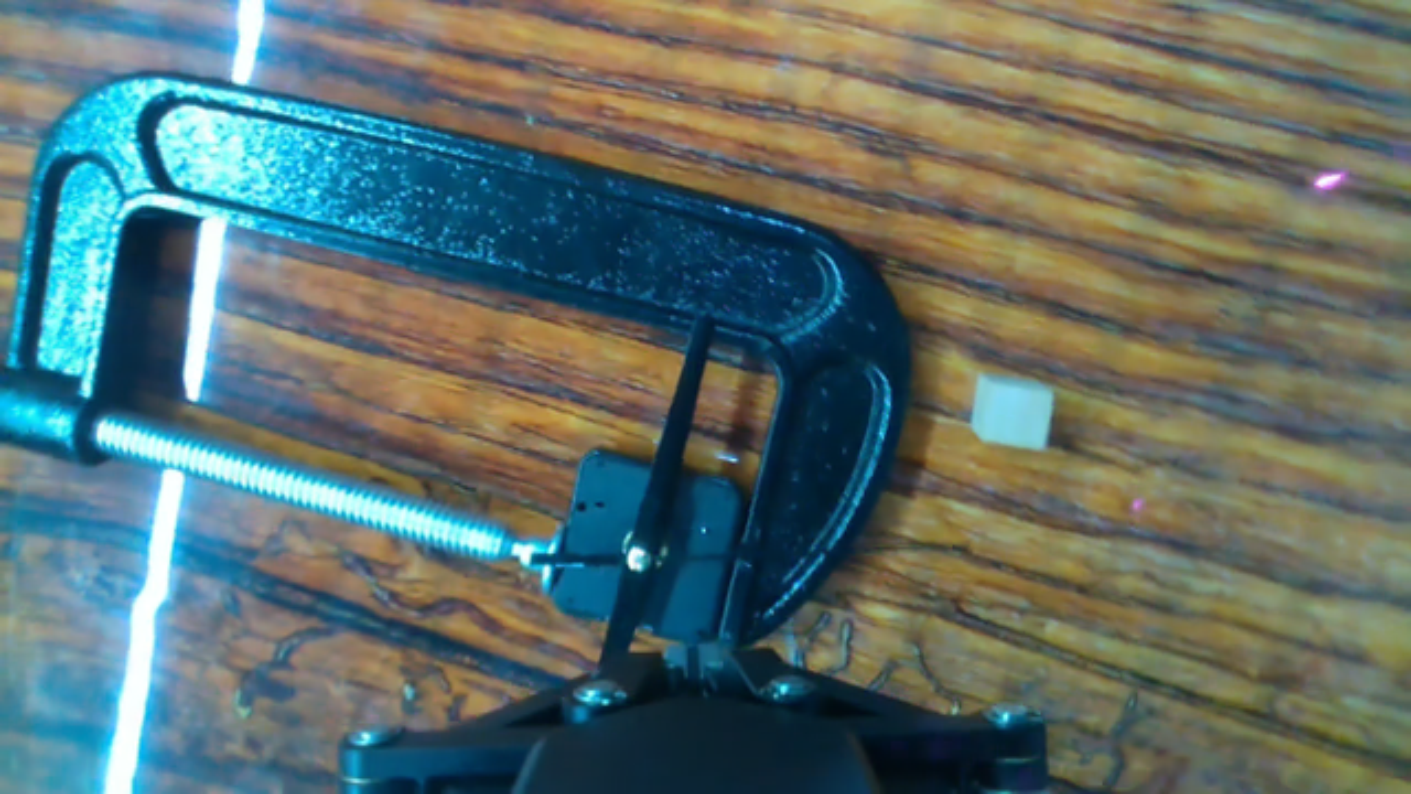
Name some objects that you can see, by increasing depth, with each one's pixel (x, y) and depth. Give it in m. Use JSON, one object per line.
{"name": "white cube", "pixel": [1006, 411], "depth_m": 0.304}
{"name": "black metal C-clamp", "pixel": [675, 554], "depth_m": 0.313}
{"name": "black square plastic part", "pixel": [686, 598], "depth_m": 0.315}

